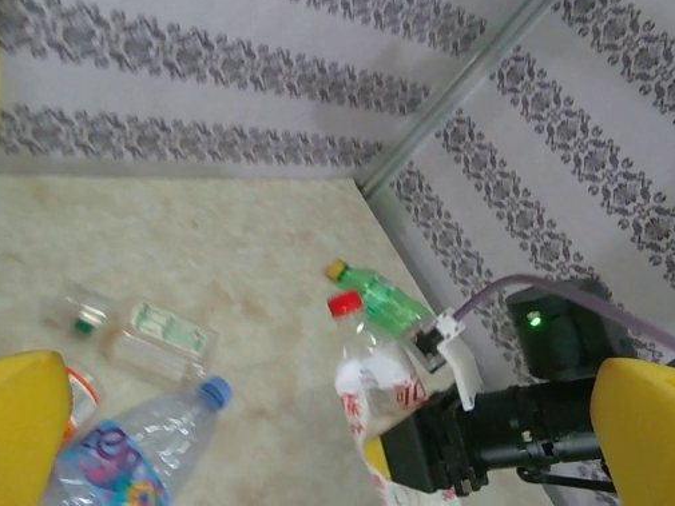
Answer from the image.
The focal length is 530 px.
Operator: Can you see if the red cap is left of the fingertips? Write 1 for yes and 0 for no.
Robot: 0
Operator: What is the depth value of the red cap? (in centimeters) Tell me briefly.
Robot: Depth: 48.6 cm.
